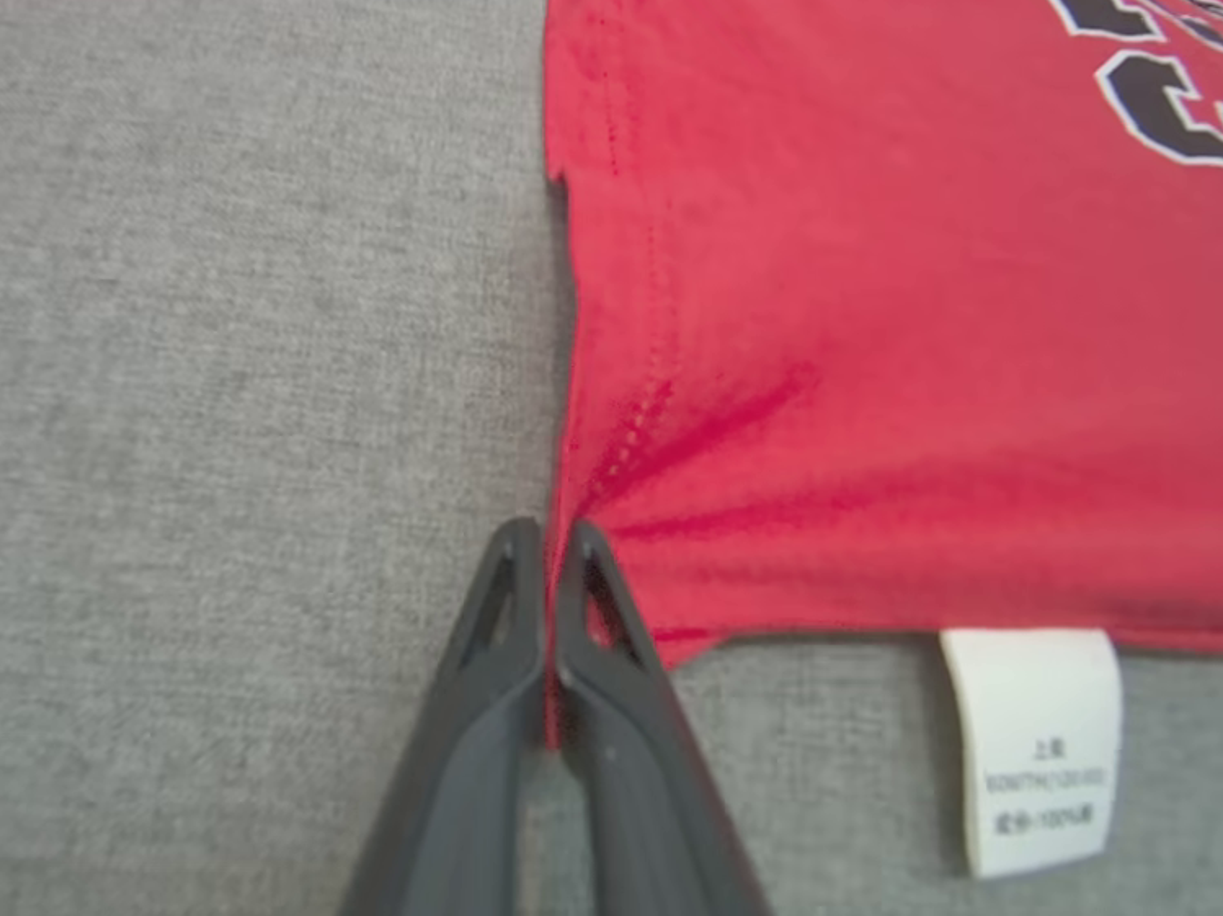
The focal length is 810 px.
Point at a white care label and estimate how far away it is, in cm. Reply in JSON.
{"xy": [1036, 750], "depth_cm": 10.0}
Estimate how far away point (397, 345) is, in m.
0.118
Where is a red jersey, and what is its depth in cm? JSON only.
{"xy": [991, 319], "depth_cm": 13.7}
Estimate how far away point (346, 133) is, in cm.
13.9
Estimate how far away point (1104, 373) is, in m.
0.134
